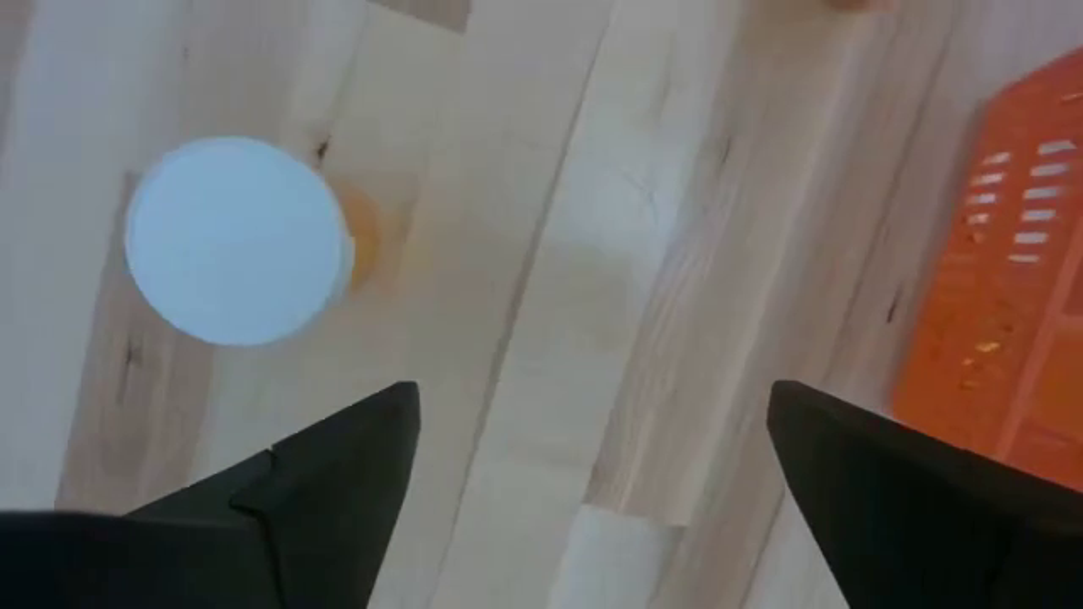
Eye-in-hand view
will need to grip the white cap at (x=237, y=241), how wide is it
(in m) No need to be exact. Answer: Around 0.05m.
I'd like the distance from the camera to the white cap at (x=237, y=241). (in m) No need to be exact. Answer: Around 0.12m.
